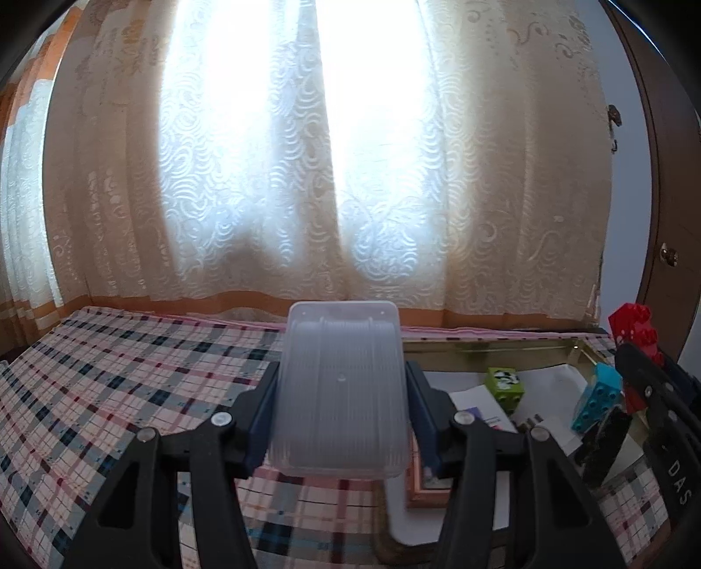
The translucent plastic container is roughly 5.1 cm across.
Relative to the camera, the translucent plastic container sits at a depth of 9.9 cm.
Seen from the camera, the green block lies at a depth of 21.3 cm.
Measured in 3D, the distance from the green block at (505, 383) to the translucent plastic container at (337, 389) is 20.0 cm.
